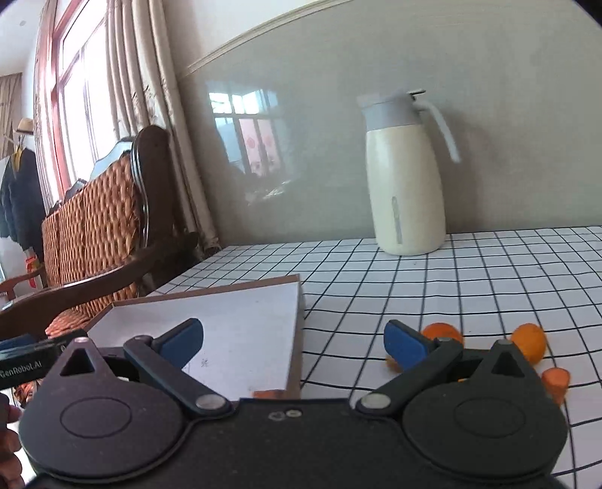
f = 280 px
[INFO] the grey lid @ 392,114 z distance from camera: 0.39 metres
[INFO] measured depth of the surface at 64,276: 1.10 metres
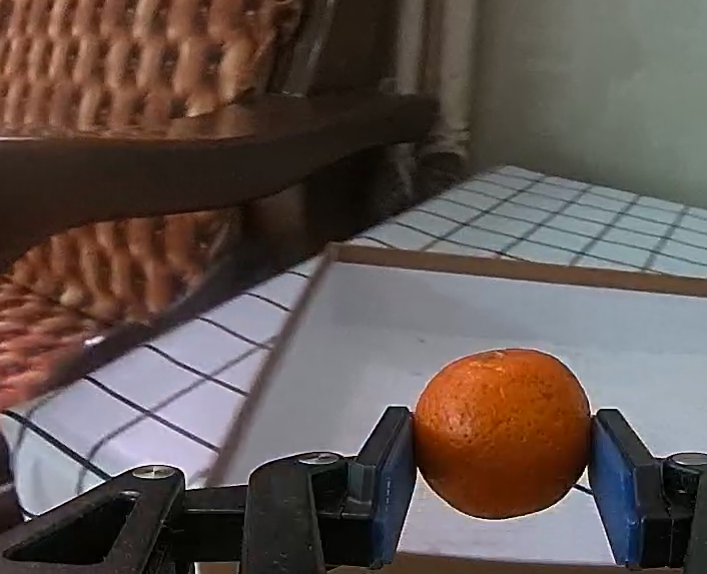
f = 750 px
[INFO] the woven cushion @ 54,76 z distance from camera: 0.79 metres
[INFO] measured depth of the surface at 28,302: 0.79 metres
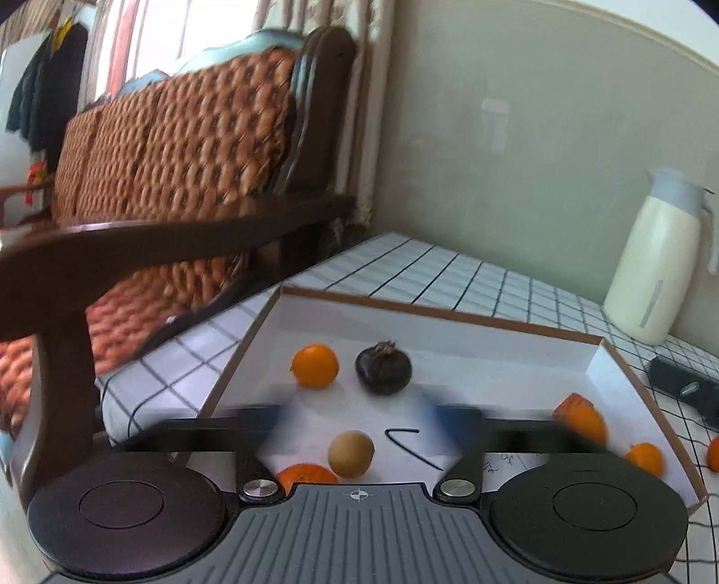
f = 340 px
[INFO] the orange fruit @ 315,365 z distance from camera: 0.23 metres
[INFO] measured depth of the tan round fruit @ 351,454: 0.17 metres
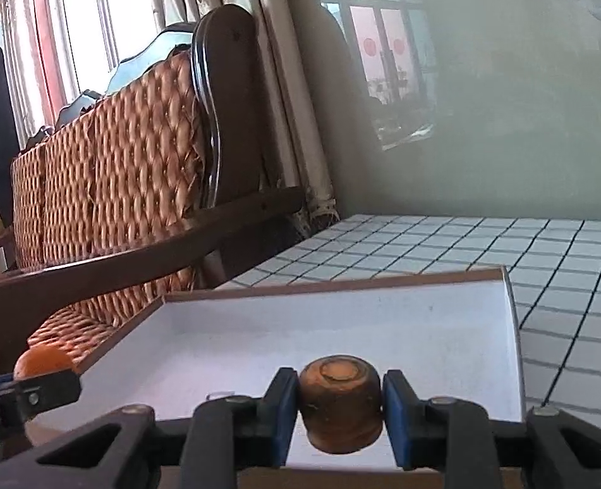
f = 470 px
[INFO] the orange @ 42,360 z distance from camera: 0.23 metres
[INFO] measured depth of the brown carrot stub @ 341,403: 0.12 metres
